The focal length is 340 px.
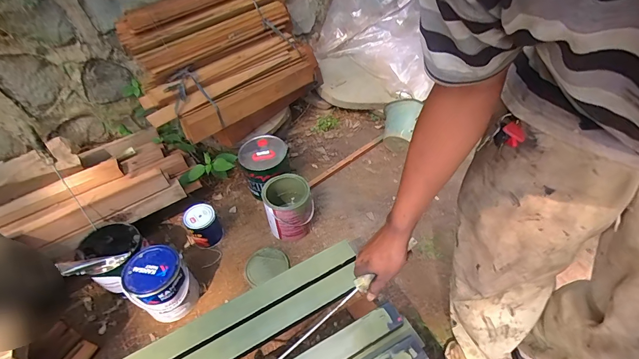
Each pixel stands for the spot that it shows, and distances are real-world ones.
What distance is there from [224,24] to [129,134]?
2.069 feet

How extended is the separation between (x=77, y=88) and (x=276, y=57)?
2.550ft

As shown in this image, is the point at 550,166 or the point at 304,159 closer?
the point at 550,166

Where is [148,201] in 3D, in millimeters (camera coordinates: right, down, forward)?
(-594, 76, 1176)

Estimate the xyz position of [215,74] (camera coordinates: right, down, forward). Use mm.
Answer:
(-396, -400, 1291)

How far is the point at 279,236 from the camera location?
4.049 feet

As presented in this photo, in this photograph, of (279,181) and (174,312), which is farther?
(279,181)

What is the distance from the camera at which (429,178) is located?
48.4 centimetres

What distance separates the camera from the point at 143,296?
943 mm

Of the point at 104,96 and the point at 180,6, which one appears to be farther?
the point at 104,96

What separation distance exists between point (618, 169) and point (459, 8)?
0.318 metres

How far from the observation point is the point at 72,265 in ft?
3.071

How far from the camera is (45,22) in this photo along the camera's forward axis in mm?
1146

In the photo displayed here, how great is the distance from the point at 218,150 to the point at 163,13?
0.550 m

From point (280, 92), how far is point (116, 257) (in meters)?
0.827

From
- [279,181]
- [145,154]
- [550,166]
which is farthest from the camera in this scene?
[145,154]

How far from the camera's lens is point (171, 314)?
1047mm

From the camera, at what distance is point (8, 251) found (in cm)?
103.8

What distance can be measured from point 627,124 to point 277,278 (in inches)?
29.03

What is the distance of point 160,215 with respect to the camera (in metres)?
1.310

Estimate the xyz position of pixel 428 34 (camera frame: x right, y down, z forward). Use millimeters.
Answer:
(108, -144, 336)

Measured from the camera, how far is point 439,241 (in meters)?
1.271

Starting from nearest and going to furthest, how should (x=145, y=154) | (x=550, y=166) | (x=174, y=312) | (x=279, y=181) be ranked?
(x=550, y=166)
(x=174, y=312)
(x=279, y=181)
(x=145, y=154)
